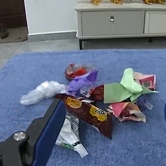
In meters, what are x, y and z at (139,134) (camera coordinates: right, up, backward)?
(0.091, -0.090, -0.275)

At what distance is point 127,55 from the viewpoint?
0.497 m

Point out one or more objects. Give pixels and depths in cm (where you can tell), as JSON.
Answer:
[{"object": "white crumpled wrapper", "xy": [69, 133], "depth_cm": 26.4}, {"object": "clear plastic bag", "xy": [41, 92]}, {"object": "purple wrapper", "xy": [82, 81], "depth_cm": 31.1}, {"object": "TV cabinet", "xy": [154, 23], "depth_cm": 144.2}, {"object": "dark red snack wrapper", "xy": [89, 115], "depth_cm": 27.6}]

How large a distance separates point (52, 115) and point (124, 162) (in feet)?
0.610

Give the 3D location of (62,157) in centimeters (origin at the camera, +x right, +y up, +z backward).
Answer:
(-3.6, -11.9, -25.7)

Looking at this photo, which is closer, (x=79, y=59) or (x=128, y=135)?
(x=128, y=135)

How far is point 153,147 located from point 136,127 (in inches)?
2.02

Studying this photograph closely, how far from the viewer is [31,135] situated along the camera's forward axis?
8.4 centimetres

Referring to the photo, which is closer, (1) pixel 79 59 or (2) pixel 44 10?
(1) pixel 79 59

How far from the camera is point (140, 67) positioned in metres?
0.438

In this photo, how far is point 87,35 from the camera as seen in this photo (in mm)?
1537

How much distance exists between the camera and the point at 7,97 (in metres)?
0.390

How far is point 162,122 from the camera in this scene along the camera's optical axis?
0.285 meters

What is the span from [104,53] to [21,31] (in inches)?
79.56

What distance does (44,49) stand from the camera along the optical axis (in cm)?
172.3

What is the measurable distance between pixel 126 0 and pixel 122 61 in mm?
1327

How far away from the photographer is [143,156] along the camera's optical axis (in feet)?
0.783

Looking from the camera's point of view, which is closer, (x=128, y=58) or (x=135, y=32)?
(x=128, y=58)
